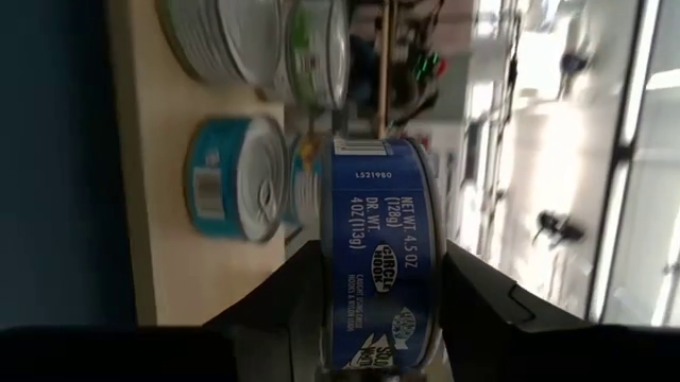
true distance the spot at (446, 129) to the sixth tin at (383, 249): 3.6 m
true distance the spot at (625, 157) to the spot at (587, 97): 0.6 m
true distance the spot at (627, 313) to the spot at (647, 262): 0.5 m
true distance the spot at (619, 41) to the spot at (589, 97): 0.4 m
